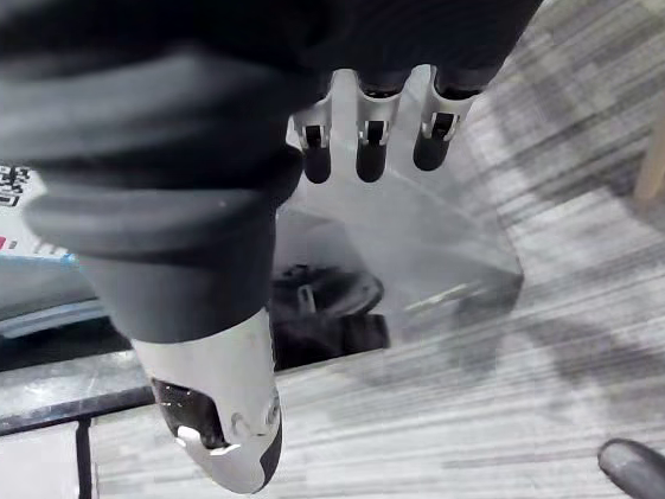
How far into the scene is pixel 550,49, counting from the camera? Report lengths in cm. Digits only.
63.0
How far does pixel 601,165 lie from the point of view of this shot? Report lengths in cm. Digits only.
56.4
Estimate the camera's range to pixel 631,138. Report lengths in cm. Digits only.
54.5
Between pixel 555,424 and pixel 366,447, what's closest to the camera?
pixel 555,424
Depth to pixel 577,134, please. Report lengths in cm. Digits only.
58.9
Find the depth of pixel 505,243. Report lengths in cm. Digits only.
61.3
